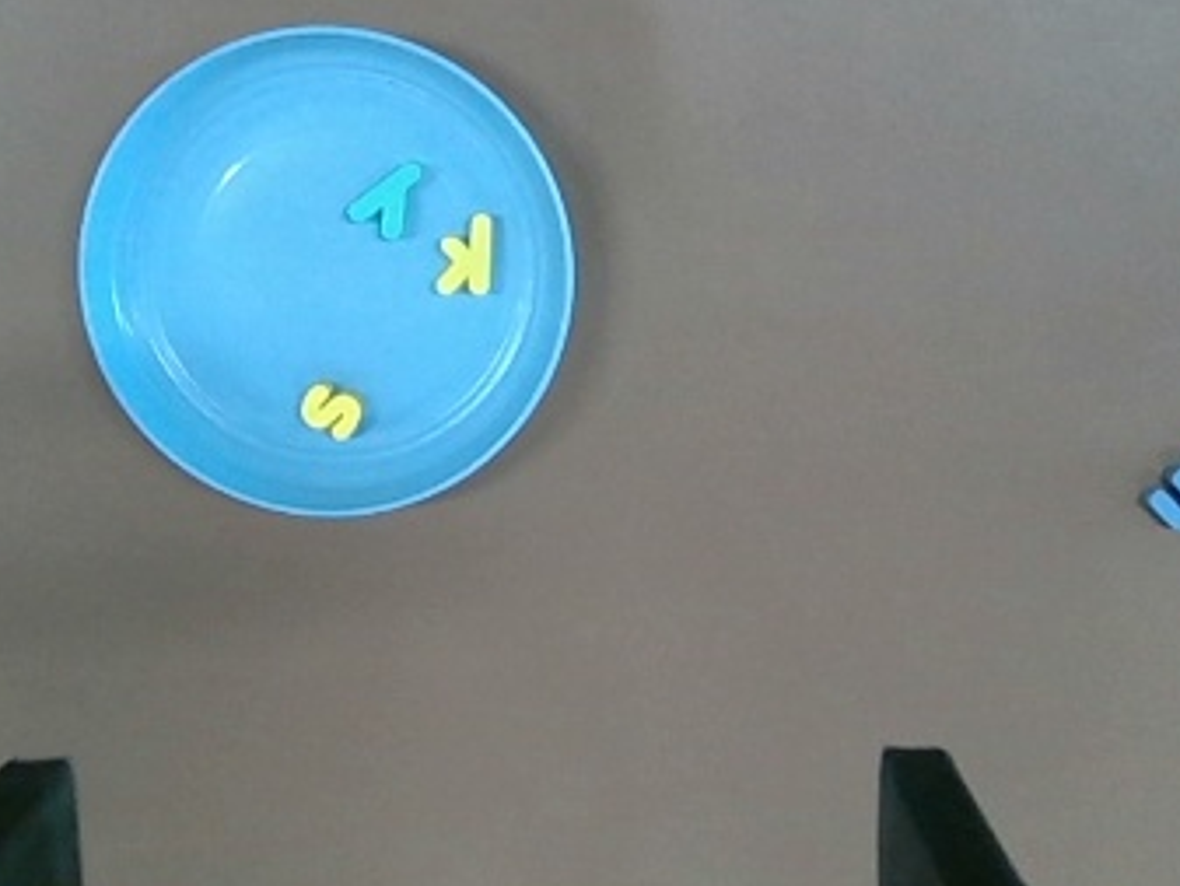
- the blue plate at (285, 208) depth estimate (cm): 56
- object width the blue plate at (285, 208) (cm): 20
